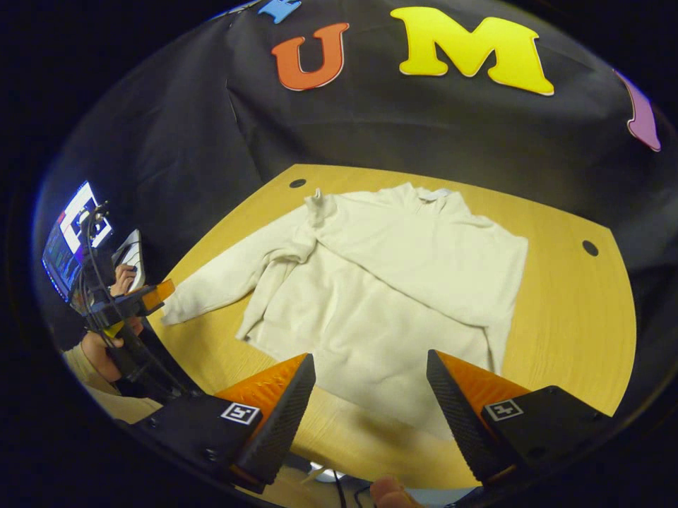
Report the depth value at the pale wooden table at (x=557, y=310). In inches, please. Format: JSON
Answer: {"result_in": 9.1}
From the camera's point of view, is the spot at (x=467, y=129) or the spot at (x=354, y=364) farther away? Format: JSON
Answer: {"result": "spot at (x=467, y=129)"}
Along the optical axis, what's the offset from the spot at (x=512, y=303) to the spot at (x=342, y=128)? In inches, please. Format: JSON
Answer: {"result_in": 13.0}
